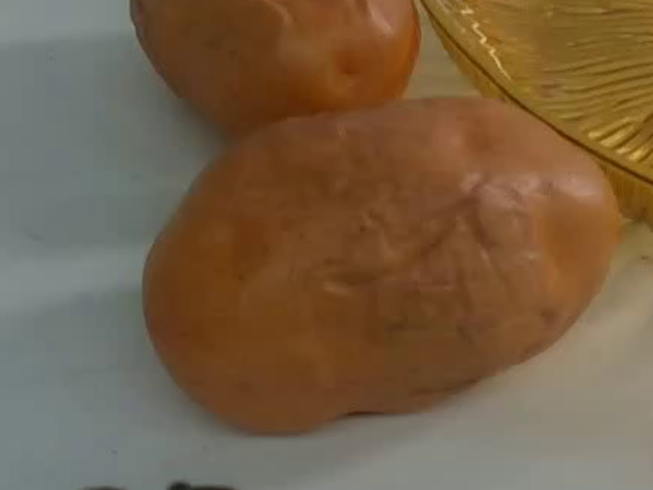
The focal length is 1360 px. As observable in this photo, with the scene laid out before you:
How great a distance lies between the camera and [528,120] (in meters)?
0.286

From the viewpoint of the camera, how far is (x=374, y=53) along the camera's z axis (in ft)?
1.062

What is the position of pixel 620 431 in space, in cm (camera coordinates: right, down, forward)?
(6.1, 4.0, 30.2)

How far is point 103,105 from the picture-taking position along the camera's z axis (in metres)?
0.379

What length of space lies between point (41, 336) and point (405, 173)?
10.0 cm

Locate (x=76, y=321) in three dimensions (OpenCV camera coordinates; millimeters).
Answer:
(-58, 18, 316)

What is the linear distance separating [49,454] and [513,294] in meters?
0.102

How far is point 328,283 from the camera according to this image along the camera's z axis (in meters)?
0.260

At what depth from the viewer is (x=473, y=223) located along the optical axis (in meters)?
0.264

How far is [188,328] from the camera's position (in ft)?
0.874

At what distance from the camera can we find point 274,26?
1.042 ft

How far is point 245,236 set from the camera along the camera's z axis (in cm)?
26.2

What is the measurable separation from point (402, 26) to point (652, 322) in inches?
3.51

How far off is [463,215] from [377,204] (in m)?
0.016

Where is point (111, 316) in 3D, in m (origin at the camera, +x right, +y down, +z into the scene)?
(-0.050, 0.017, 0.318)

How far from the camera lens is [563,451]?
29.7 centimetres
